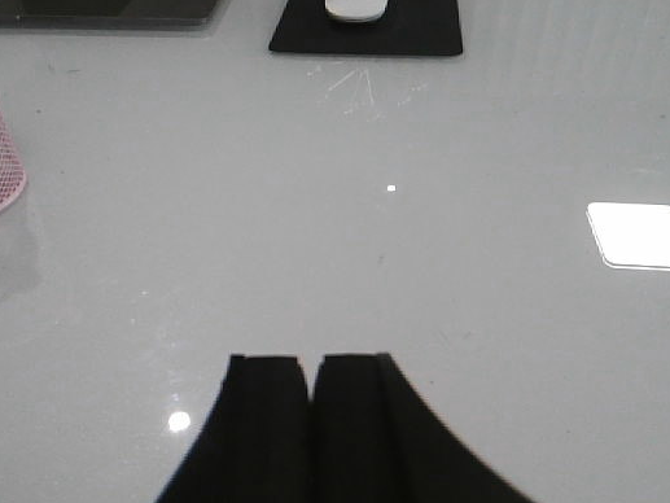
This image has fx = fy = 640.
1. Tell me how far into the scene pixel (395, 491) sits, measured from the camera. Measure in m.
0.078
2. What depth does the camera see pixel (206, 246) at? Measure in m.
0.348
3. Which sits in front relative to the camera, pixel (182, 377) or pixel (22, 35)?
pixel (182, 377)
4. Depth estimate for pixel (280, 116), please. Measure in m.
0.457
